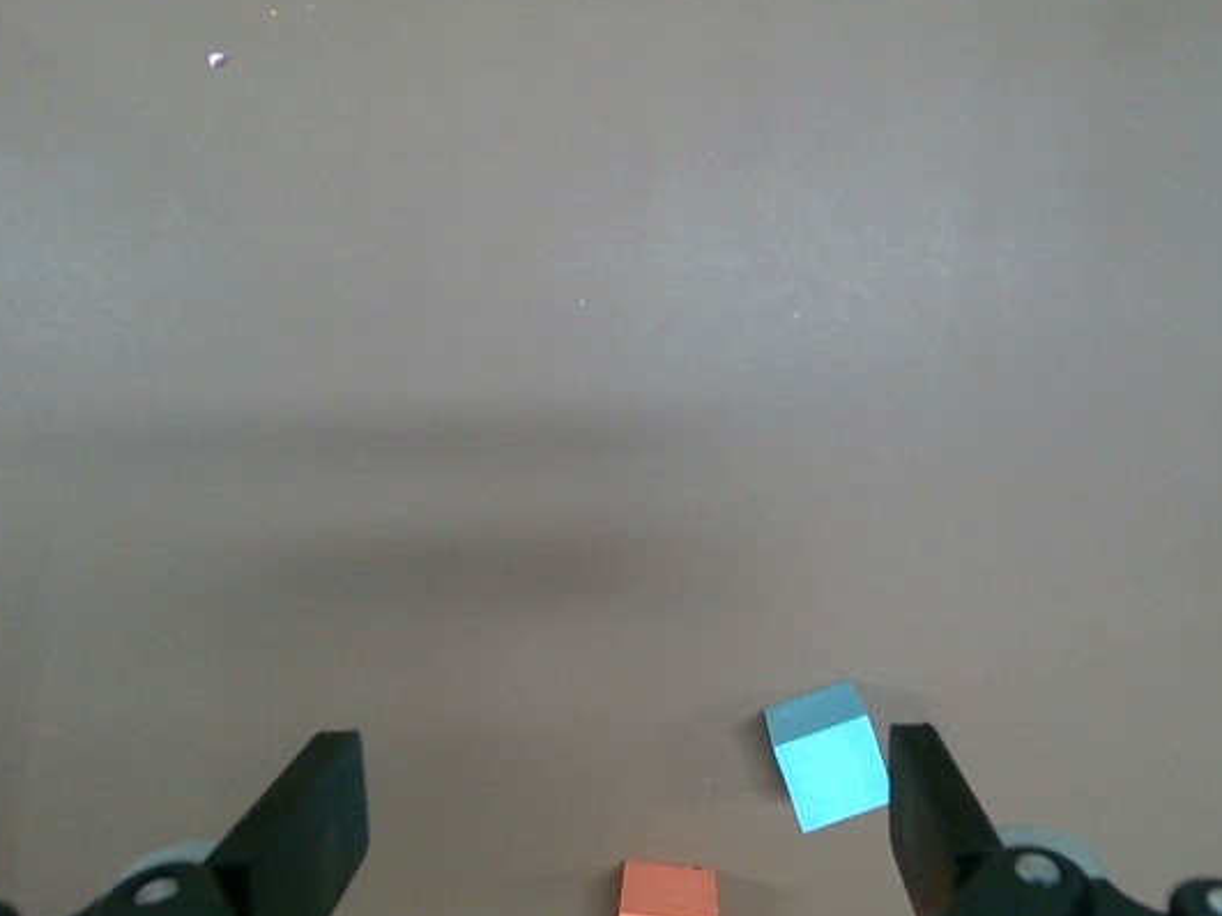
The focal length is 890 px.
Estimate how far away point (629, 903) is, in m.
0.561
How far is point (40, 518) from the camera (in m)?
0.570
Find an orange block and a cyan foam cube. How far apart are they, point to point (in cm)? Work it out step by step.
Orange block: at (670, 903), depth ≈ 56.3 cm
Cyan foam cube: at (825, 742), depth ≈ 53.8 cm
Gap in the image plane ≈ 14.7 cm
Depth gap = 56.3 - 53.8 = 2.5 cm
Total distance = √(gap in the image plane² + depth gap²) = √(14.7² + 2.5²) = 14.9 cm
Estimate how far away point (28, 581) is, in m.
0.574
